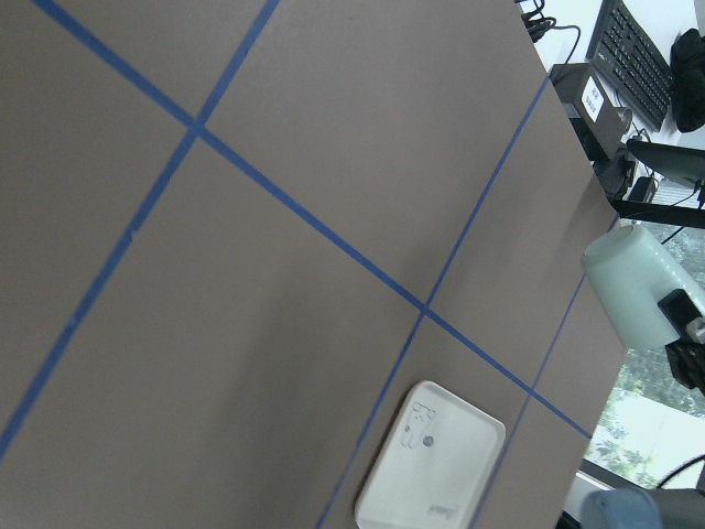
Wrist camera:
I want to know how far the spot at (x=541, y=392) is from the camera.
A. 3.8 inches B. 18.2 inches C. 8.3 inches D. 39.6 inches
D
I want to know how far the spot at (x=19, y=337) is from the camera.
A. 10.8 inches B. 15.3 inches
B
I want to know how far the spot at (x=348, y=381) is from the camera.
A. 25.1 inches B. 13.7 inches
A
I want to know how far the spot at (x=610, y=363) is from the camera.
A. 14.4 inches B. 47.8 inches C. 26.3 inches
B
I want to know how far the spot at (x=522, y=64) is from the camera.
A. 51.0 inches B. 15.5 inches C. 28.1 inches
C
I want to know how far the spot at (x=323, y=479) is from the camera.
A. 42.7 inches B. 25.6 inches C. 15.3 inches
B
The spot at (x=60, y=219) closer than 8 inches to the lens?
A. No B. Yes
A
